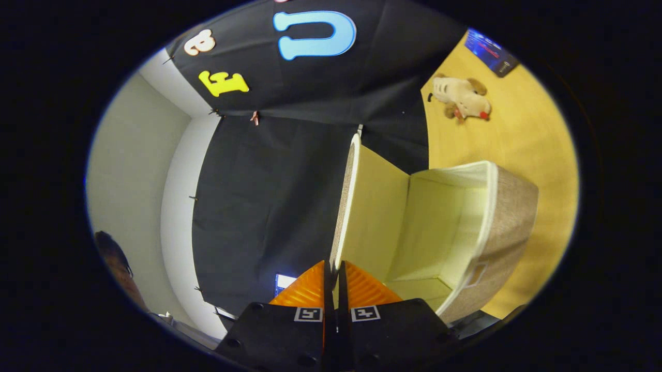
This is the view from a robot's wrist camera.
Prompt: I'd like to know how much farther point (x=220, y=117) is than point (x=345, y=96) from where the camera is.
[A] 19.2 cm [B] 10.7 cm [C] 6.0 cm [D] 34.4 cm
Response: [D] 34.4 cm

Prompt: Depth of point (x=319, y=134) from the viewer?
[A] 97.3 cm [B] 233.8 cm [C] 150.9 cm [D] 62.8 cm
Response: [A] 97.3 cm

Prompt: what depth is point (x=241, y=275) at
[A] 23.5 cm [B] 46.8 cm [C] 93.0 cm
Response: [C] 93.0 cm

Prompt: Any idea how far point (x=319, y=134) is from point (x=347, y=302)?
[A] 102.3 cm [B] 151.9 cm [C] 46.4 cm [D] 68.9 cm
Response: [A] 102.3 cm

